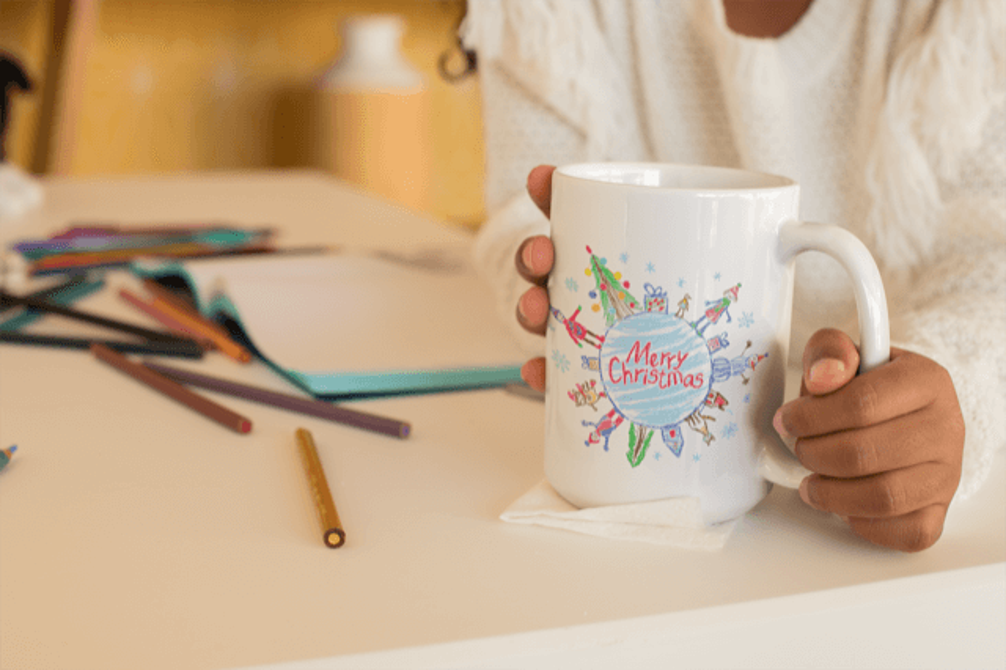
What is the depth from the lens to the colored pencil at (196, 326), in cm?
58.9
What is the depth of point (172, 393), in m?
0.465
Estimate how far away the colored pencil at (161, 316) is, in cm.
61.5
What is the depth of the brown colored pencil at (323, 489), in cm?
33.8
